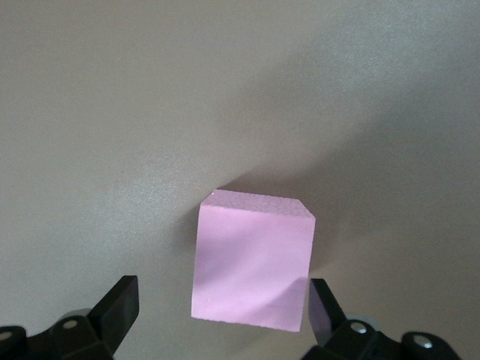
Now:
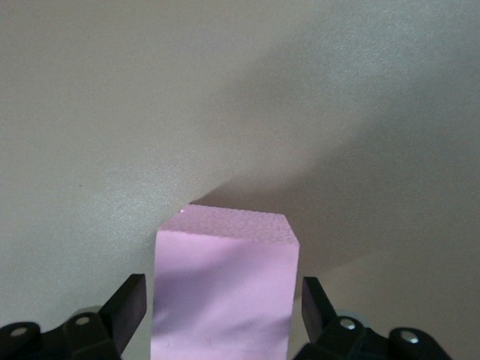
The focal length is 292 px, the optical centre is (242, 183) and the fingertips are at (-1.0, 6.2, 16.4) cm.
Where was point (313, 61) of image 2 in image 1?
[326, 67]
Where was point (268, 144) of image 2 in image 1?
[285, 138]
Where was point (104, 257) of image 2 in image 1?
[141, 234]
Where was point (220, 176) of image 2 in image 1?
[243, 165]
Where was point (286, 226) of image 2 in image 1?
[302, 207]
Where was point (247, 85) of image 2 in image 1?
[269, 87]
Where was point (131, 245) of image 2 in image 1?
[165, 224]
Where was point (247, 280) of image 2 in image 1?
[272, 246]
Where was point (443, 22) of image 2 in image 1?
[438, 36]
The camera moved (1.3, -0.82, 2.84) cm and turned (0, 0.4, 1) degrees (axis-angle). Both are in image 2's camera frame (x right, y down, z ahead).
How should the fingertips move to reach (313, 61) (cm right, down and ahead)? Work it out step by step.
In image 1: (326, 67)
Lens distortion: small
Corrected for the turn = (326, 67) rotated by (0, -0.4, -1) degrees = (322, 66)
Parallax in x = 322 - 313 = 9 px, too small to triangulate
Estimated depth: about 16.8 cm
Right of the camera = (x - centre x) * depth / focal length = (313 - 242) * 16.8 / 292 = 4.1 cm
Down from the camera = (y - centre y) * depth / focal length = (61 - 183) * 16.8 / 292 = -7.0 cm
Offset = (right, down, depth) - fingertips = (4.1, -7.0, 16.8) - (-1.0, 6.2, 16.4) = (5.1, -13.2, 0.4) cm
Between the fingers? no
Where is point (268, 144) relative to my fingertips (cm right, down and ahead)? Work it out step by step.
In image 1: (285, 138)
Lens distortion: small, but there's too little parallax to triangulate reliably
Estimated depth: about 17.4 cm
Right of the camera = (x - centre x) * depth / focal length = (268 - 242) * 17.4 / 292 = 1.5 cm
Down from the camera = (y - centre y) * depth / focal length = (144 - 183) * 17.4 / 292 = -2.3 cm
Offset = (right, down, depth) - fingertips = (1.5, -2.3, 17.4) - (-1.0, 6.2, 16.4) = (2.5, -8.5, 1.0) cm
Between the fingers? no
